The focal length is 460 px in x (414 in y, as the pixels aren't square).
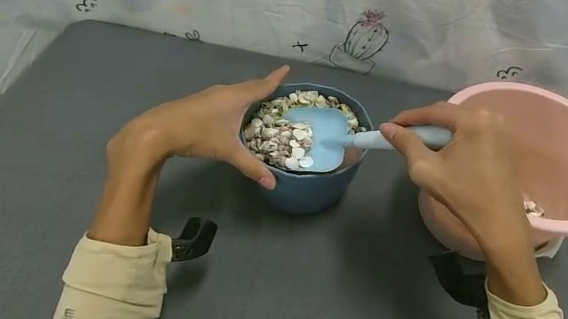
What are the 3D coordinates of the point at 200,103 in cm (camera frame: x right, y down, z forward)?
(-7.2, -5.5, 41.0)

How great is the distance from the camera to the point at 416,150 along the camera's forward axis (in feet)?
1.101

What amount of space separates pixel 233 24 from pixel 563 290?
1.923ft

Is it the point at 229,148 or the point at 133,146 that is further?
the point at 229,148

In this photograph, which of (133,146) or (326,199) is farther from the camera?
(326,199)

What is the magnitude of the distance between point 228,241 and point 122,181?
18.1 centimetres

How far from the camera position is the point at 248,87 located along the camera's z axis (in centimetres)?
44.5

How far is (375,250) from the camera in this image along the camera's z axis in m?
0.526

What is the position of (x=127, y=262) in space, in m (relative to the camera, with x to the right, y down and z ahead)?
(-0.118, 0.086, 0.373)

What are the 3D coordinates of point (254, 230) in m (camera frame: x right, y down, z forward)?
(-0.032, 0.089, 0.535)

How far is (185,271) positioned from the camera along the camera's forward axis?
501 millimetres

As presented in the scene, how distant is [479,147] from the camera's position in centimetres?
30.6

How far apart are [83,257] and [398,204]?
34.7 centimetres

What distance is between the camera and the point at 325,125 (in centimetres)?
44.5

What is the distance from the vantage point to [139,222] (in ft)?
1.284

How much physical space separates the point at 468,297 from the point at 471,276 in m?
0.019

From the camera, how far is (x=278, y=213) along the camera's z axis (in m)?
0.550

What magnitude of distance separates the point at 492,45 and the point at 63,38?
628 mm

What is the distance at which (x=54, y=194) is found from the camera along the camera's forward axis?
545 mm

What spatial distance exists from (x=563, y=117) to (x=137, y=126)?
1.379 feet

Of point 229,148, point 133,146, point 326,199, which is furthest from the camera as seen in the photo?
point 326,199

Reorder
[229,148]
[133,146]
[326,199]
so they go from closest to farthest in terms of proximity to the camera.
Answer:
[133,146] < [229,148] < [326,199]
